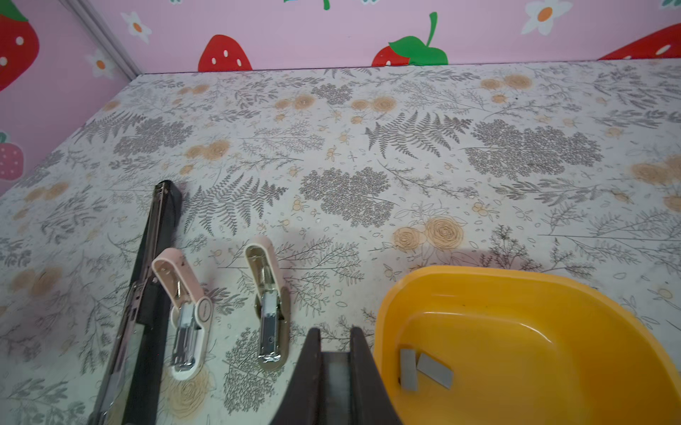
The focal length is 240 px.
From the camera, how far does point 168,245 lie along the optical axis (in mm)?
293

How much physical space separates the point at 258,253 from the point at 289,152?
0.661ft

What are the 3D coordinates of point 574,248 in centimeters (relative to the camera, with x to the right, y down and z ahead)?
(23.6, 4.0, 23.6)

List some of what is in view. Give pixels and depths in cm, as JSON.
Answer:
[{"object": "grey staple strip", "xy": [336, 383], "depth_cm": 7.8}, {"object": "yellow tub", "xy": [552, 290], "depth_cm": 16.7}, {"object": "open khaki stapler", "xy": [270, 312], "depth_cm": 22.2}]

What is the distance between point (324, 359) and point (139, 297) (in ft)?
0.846

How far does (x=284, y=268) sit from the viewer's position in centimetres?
26.8

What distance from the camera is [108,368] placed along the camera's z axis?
0.210 m

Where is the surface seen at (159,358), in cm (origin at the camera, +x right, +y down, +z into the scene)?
(-17.3, 14.0, 23.3)

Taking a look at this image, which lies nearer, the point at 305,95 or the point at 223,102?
the point at 305,95

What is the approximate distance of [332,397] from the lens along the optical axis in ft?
0.247

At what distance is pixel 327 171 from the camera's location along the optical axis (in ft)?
1.117

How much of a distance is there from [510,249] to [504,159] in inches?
4.85

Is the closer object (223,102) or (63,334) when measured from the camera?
(63,334)

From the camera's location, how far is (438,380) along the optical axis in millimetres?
186

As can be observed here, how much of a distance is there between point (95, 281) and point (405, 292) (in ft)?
1.215

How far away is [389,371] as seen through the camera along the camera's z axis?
190 millimetres

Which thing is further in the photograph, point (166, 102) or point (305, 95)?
point (166, 102)

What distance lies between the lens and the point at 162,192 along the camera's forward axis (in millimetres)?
322
